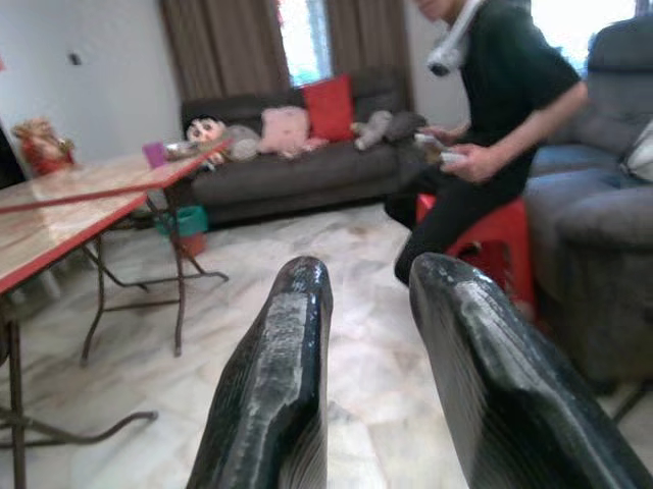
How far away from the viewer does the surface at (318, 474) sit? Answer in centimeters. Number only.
7

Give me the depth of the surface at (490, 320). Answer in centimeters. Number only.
7

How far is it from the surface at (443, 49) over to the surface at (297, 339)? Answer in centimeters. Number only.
117

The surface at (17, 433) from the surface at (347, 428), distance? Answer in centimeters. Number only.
78

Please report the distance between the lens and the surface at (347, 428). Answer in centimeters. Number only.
114

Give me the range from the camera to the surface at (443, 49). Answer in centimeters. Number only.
107

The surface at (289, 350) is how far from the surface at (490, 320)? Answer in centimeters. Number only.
3

